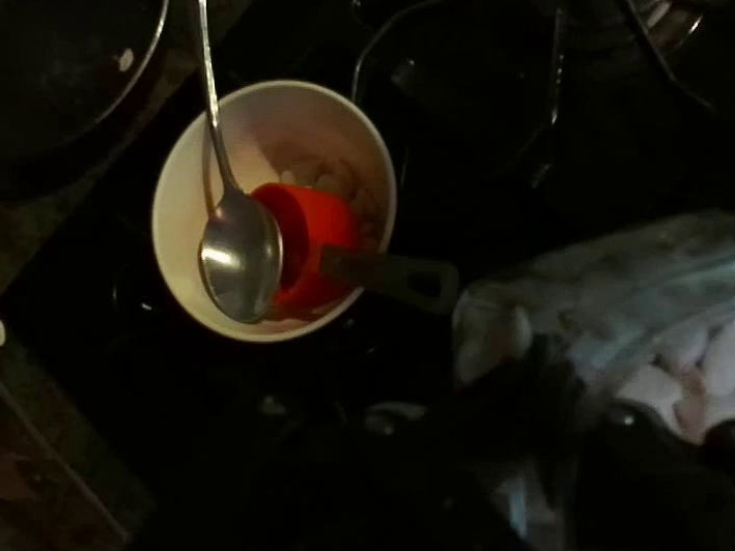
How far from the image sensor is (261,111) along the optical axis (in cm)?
34.5

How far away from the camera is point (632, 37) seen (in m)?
0.397

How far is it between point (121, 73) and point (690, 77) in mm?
357

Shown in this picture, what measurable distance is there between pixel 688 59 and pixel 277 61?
0.231 m

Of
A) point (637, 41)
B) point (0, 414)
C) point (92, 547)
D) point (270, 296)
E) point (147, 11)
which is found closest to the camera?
point (270, 296)

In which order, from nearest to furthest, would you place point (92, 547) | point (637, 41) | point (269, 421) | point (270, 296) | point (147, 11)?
1. point (269, 421)
2. point (270, 296)
3. point (637, 41)
4. point (92, 547)
5. point (147, 11)

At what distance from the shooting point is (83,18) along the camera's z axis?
0.543m

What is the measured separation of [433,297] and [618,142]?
163 millimetres

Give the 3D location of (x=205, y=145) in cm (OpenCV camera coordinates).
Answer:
(-7.3, -5.9, 35.0)

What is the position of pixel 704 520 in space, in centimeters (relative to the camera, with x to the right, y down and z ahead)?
(4.0, 2.9, 8.9)

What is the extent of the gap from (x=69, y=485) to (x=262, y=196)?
9.28 inches

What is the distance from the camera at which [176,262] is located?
0.344 meters

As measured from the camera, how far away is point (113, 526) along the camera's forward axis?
443mm

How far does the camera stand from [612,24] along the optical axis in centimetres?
39.7

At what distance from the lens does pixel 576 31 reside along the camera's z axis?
0.403m

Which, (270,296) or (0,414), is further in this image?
(0,414)

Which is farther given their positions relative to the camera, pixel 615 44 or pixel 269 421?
pixel 615 44

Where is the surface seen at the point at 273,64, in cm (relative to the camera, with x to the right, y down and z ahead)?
(-5.7, -12.7, 46.5)

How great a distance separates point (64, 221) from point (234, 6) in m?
0.180

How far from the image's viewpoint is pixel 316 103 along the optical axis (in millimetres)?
333

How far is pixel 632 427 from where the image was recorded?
0.117 m

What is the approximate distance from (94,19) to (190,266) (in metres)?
0.280

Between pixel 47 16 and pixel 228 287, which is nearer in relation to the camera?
pixel 228 287
